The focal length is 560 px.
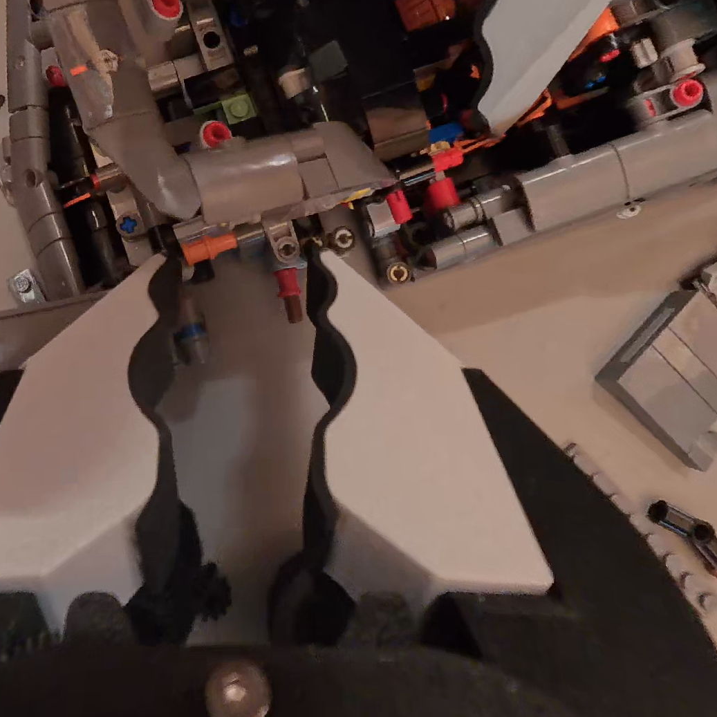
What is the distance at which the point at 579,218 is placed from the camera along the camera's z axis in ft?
0.506

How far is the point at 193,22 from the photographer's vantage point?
13.3 cm

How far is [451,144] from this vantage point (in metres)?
0.163

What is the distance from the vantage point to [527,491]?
0.265 feet

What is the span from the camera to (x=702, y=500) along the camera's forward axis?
209 mm

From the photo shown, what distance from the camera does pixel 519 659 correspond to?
6.3cm

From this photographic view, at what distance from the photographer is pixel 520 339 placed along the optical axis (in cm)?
19.6

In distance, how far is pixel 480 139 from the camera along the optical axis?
16.4cm

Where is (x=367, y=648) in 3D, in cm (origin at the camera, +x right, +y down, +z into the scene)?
(0.0, 2.7, 5.7)

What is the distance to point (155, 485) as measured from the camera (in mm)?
71

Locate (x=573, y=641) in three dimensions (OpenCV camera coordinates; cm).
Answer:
(2.0, 2.8, 6.6)
